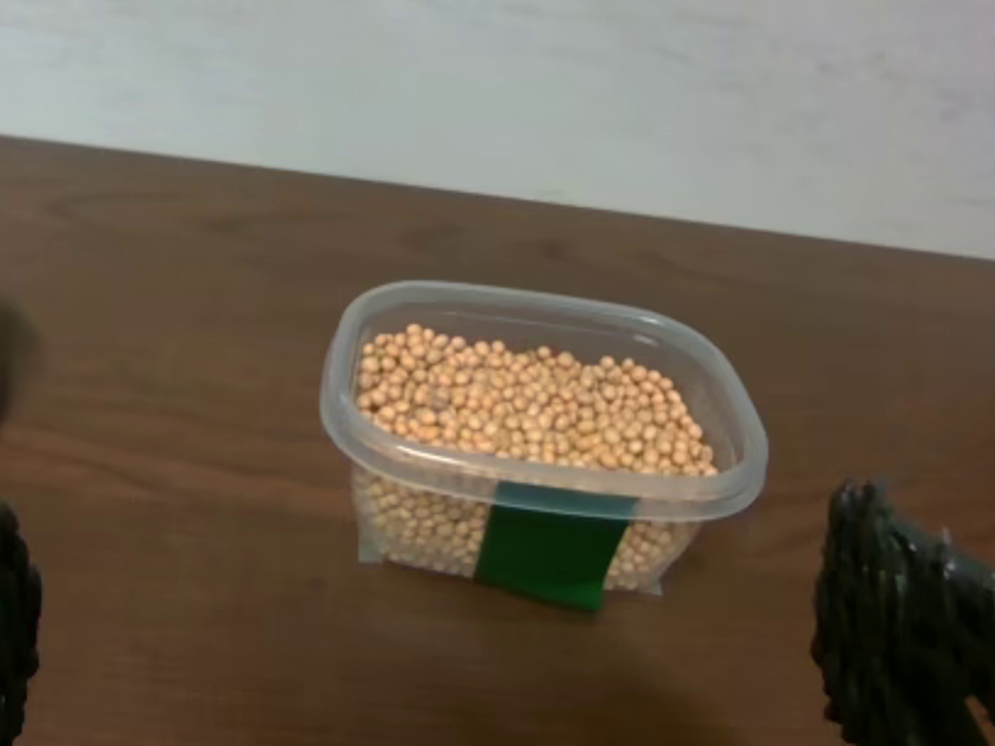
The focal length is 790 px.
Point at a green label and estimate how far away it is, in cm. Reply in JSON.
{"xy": [549, 549], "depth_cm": 27.9}
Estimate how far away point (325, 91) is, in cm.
58.5
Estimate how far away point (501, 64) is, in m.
0.575
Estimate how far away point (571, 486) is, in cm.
25.2
